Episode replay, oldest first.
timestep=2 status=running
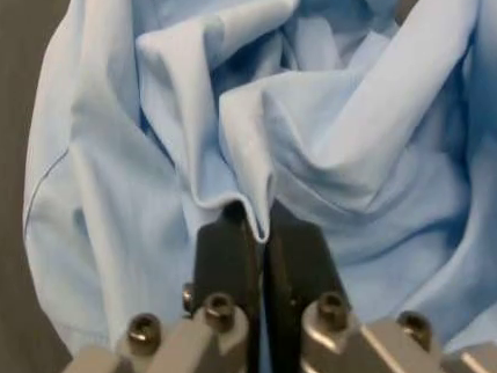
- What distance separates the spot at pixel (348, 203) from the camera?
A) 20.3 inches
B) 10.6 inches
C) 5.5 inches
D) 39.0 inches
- C) 5.5 inches
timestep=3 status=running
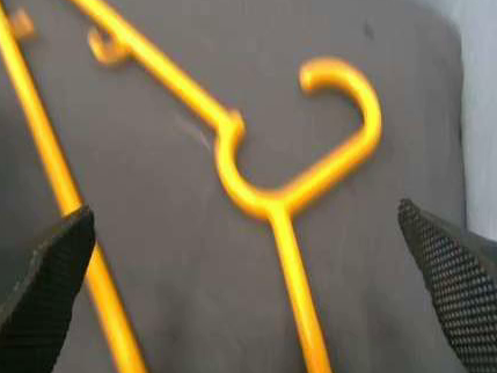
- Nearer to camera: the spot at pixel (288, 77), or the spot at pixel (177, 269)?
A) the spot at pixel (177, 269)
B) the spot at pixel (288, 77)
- A) the spot at pixel (177, 269)
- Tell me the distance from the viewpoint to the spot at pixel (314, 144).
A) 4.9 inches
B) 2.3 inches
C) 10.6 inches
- C) 10.6 inches
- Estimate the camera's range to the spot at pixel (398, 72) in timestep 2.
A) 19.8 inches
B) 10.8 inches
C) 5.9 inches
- C) 5.9 inches
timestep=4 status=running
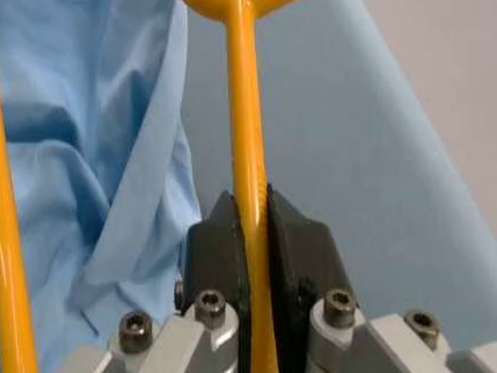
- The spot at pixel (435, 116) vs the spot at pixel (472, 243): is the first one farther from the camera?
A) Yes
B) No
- A) Yes
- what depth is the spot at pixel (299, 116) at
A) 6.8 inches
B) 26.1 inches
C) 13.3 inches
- B) 26.1 inches
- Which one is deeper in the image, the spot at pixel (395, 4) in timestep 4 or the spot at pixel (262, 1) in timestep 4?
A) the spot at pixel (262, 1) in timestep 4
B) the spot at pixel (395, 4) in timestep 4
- B) the spot at pixel (395, 4) in timestep 4
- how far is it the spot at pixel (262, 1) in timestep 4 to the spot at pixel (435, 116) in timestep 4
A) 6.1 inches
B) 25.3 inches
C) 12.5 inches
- B) 25.3 inches
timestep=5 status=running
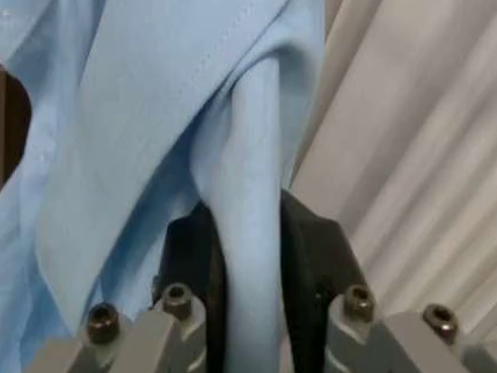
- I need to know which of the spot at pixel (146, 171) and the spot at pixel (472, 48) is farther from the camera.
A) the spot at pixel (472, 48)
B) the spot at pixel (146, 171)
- A) the spot at pixel (472, 48)
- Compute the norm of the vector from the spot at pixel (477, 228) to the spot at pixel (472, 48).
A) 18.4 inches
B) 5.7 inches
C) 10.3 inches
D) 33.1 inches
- B) 5.7 inches
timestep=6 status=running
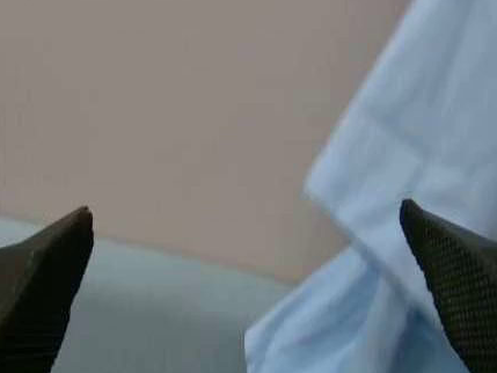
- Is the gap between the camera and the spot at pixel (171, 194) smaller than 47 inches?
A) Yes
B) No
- A) Yes
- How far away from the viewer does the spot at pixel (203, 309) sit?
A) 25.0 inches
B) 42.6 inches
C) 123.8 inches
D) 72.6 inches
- A) 25.0 inches
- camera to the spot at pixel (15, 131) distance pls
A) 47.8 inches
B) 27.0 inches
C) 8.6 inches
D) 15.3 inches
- B) 27.0 inches
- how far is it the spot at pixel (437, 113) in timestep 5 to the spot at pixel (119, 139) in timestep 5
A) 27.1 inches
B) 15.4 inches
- B) 15.4 inches
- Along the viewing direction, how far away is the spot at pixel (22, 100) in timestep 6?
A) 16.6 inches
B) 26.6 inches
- B) 26.6 inches
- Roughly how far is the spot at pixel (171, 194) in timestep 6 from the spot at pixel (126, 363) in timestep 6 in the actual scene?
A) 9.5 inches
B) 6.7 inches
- A) 9.5 inches
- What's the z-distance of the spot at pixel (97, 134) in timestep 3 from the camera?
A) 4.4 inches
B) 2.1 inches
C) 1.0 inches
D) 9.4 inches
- D) 9.4 inches
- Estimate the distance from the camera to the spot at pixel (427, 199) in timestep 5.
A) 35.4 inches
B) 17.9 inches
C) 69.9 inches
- B) 17.9 inches
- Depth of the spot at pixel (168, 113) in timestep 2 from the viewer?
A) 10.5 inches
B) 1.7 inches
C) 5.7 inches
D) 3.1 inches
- C) 5.7 inches
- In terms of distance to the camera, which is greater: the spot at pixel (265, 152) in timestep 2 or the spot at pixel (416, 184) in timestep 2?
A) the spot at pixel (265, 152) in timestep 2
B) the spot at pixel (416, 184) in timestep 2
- B) the spot at pixel (416, 184) in timestep 2
